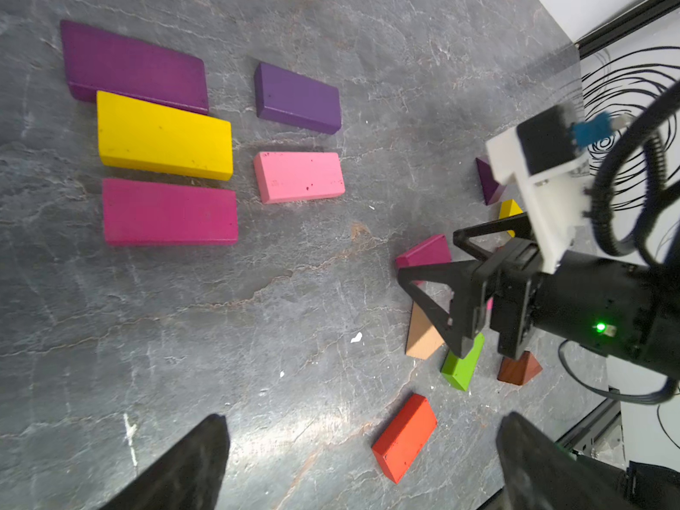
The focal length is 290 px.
the pink brick at (x=300, y=177) breadth ... 31 millimetres
d(the pink brick at (x=300, y=177), the yellow brick at (x=164, y=134)) ... 78 millimetres
